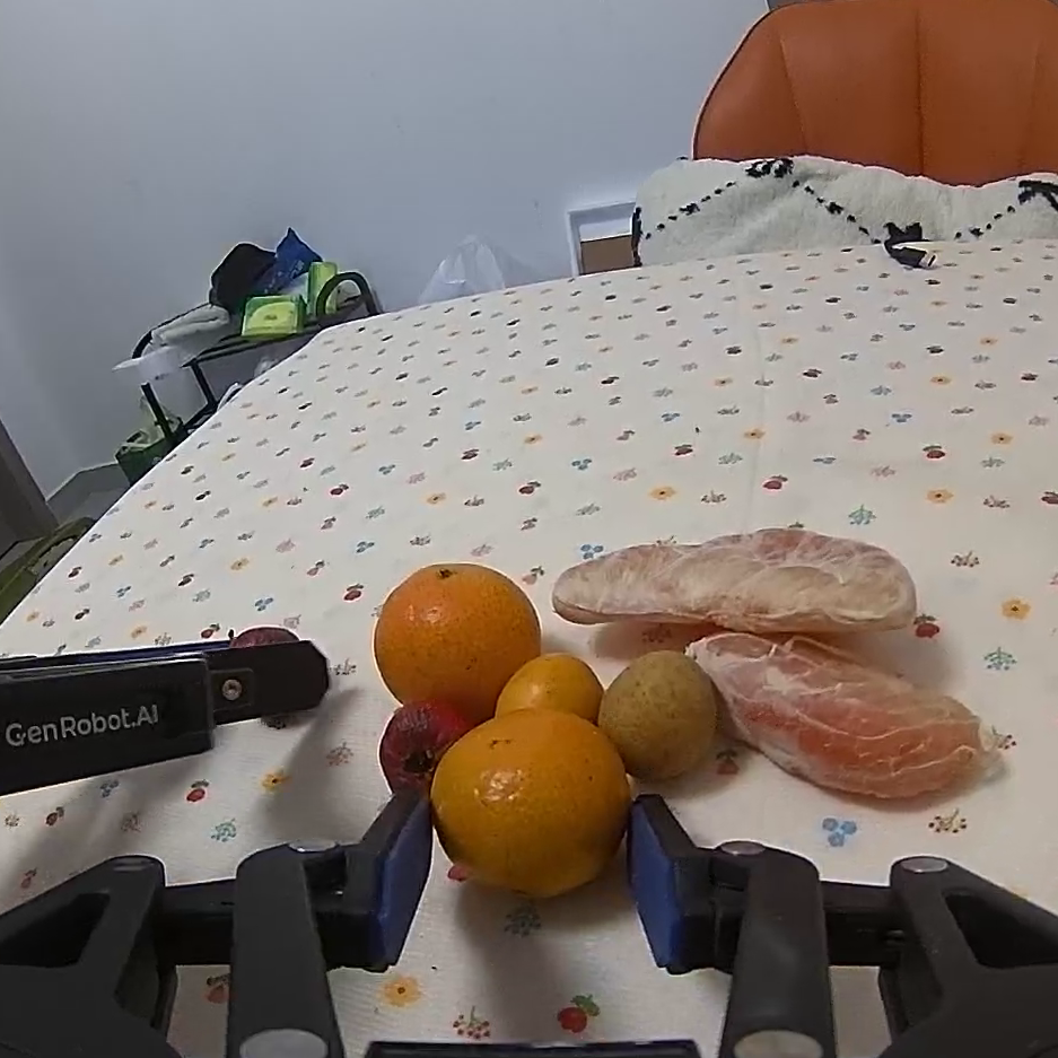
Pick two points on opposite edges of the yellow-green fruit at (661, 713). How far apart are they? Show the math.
Physical span ≈ 2.6 cm
Edges: (629, 665), (696, 766)
Apparent span = √((696 - 629)² + (766 - 665)²) = 121 px
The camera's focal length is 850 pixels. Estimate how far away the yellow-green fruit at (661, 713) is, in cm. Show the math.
Depth = focal length · physical span / apparent span = 850 · 2.6 / 121 = 18.3 cm
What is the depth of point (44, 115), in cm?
173.9
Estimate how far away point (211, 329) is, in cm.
185.9
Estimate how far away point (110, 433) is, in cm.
243.8
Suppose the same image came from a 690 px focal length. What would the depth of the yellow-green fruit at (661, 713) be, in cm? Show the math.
Depth = focal length · physical span / apparent span = 690 · 2.6 / 121 = 14.8 cm
